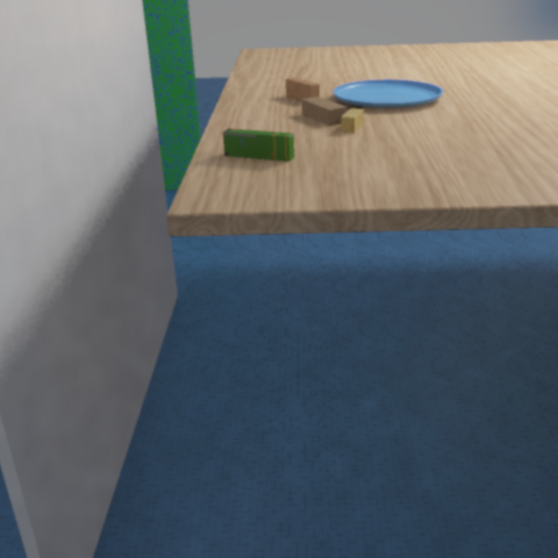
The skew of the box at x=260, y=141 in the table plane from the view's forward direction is 67 degrees.
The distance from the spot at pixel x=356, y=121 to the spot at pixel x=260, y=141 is 20.4cm.
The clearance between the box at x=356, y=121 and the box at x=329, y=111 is 0.8cm.
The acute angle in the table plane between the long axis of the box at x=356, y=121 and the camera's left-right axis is 69 degrees.
